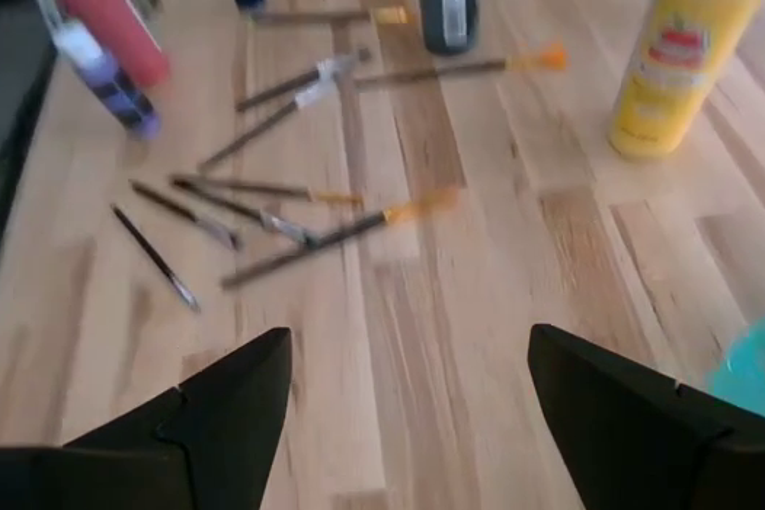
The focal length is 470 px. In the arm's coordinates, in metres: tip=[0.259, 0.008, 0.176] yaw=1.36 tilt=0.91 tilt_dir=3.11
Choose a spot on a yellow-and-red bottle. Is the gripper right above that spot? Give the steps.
Yellow-and-red bottle: pixel (693, 28)
Where the gripper would land: (468, 457)
Offset right in the picture ≈ 0.139 m
Offset up in the picture ≈ 0.187 m
Picture right, in the arm's axes = (cos(yaw), sin(yaw)) = (cos(1.36), sin(1.36)) = (0.209, 0.978)
Picture up, in the arm's axes = (-sin(yaw), cos(yaw)) = (-0.978, 0.209)
Move = offset right × picture right + offset up × picture up = 0.139 × (0.209, 0.978) + 0.187 × (-0.978, 0.209) = (-0.154, 0.175) m
Goal = tip + move = (0.259, 0.008) + (-0.154, 0.175) = (0.105, 0.183) m
Length of the move = √((-0.154)² + 0.175²) = 0.233 m
Lined up (within 0.02 m)? 0.233 ≥ 0.02, so no
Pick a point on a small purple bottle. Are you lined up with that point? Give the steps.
Small purple bottle: pixel (98, 70)
Where the gripper would land: (468, 457)
Offset right in the picture ≈ -0.264 m
Offset up in the picture ≈ 0.288 m
Picture right, in the arm's axes = (cos(yaw), sin(yaw)) = (cos(1.36), sin(1.36)) = (0.209, 0.978)
Picture up, in the arm's axes = (-sin(yaw), cos(yaw)) = (-0.978, 0.209)
Move = offset right × picture right + offset up × picture up = -0.264 × (0.209, 0.978) + 0.288 × (-0.978, 0.209) = (-0.337, -0.198) m
Goal = tip + move = (0.259, 0.008) + (-0.337, -0.198) = (-0.078, -0.190) m
Length of the move = √((-0.337)² + (-0.198)²) = 0.391 m
Lined up (within 0.02 m)? 0.391 ≥ 0.02, so no
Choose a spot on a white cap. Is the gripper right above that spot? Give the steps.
White cap: pixel (76, 42)
Where the gripper would land: (468, 457)
Offset right in the picture ≈ -0.266 m
Offset up in the picture ≈ 0.291 m
Picture right, in the arm's axes = (cos(yaw), sin(yaw)) = (cos(1.36), sin(1.36)) = (0.209, 0.978)
Picture up, in the arm's axes = (-sin(yaw), cos(yaw)) = (-0.978, 0.209)
Move = offset right × picture right + offset up × picture up = -0.266 × (0.209, 0.978) + 0.291 × (-0.978, 0.209) = (-0.340, -0.199) m
Goal = tip + move = (0.259, 0.008) + (-0.340, -0.199) = (-0.081, -0.191) m
Length of the move = √((-0.340)² + (-0.199)²) = 0.394 m
Lined up (within 0.02 m)? 0.394 ≥ 0.02, so no
